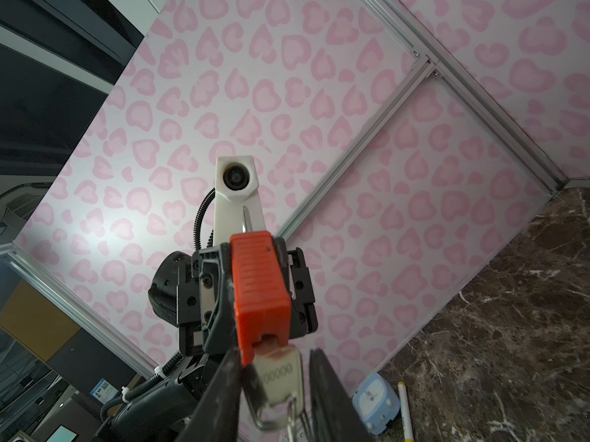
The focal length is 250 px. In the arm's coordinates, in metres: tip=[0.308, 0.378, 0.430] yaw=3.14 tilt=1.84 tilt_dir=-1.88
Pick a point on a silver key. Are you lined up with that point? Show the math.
Silver key: pixel (281, 382)
Where the gripper would land if lowered straight down: (271, 363)
Error right in the image ≈ 0.002 m
Error up in the image ≈ -0.009 m
Image right, in the arm's axes = (cos(yaw), sin(yaw)) = (cos(3.14), sin(3.14)) = (-1.000, 0.002)
Image up, in the arm's axes = (-sin(yaw), cos(yaw)) = (-0.002, -1.000)
Move = error right * image right + error up * image up = 0.002 * (-1.000, 0.002) + (-0.009) * (-0.002, -1.000) = (-0.002, 0.009) m
Target = tip + move = (0.308, 0.378) + (-0.002, 0.009) = (0.306, 0.387) m
Length of the move = sqrt((-0.002)^2 + 0.009^2) = 0.009 m
Lined up (within 0.02 m)? 0.009 < 0.02, so yes
